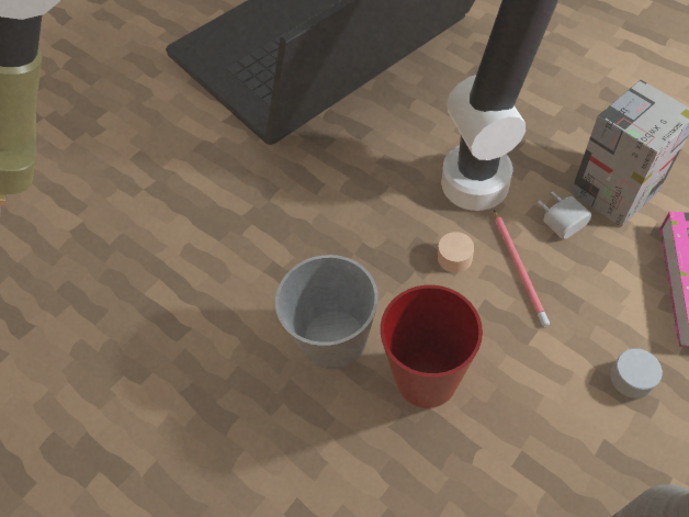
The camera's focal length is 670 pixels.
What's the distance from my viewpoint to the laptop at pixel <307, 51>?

approximately 24.8in

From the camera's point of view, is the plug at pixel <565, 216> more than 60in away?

no

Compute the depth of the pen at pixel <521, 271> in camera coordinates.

approximately 26.2in

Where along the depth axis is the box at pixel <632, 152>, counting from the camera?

approximately 24.3in

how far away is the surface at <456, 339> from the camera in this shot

approximately 23.1in

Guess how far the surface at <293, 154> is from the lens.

approximately 30.7in

